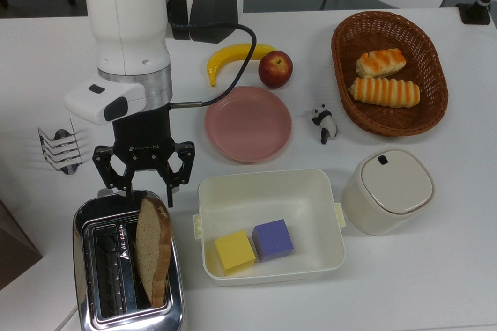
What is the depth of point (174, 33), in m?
0.543
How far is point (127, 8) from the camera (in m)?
0.432
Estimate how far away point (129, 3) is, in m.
0.430
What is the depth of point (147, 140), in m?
0.532
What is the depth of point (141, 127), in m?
0.520
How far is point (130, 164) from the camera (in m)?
0.570
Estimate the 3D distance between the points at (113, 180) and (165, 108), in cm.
13.6
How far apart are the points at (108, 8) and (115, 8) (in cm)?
0.8
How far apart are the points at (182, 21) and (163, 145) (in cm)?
16.3
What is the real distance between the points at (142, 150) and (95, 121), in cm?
11.4
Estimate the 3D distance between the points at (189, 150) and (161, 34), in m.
0.166
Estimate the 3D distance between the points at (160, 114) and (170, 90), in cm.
3.3
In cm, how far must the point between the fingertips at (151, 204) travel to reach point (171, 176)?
6.0
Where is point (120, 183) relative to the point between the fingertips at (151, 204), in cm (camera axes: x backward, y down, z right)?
3.6, -3.4, -3.8
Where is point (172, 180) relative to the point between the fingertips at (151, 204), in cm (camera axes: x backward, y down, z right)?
3.7, -3.8, 3.7
